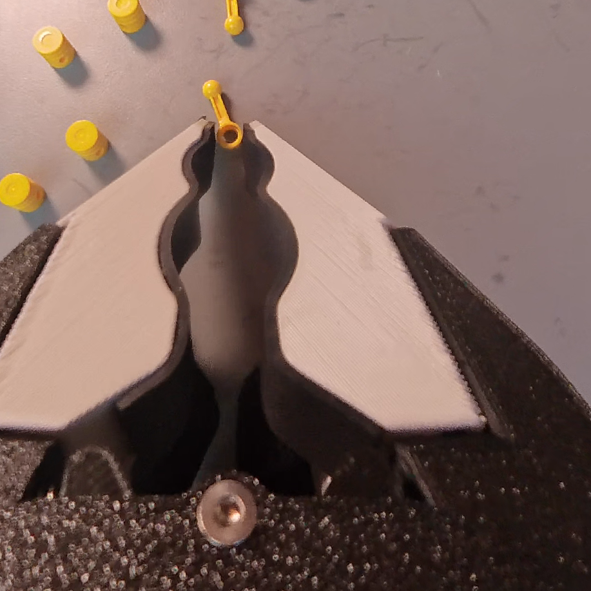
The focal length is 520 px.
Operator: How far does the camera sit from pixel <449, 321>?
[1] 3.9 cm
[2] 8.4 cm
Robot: [2]
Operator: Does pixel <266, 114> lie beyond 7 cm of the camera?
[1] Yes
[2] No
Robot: [1]
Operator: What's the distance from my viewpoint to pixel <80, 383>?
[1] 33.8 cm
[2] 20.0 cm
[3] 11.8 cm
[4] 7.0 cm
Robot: [4]
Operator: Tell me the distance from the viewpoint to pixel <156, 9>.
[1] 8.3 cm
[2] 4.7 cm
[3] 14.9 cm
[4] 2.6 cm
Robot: [3]
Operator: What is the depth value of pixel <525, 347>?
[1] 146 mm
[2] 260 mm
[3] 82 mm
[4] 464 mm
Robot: [3]
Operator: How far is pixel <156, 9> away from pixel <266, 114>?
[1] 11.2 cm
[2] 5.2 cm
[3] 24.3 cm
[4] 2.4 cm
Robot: [2]
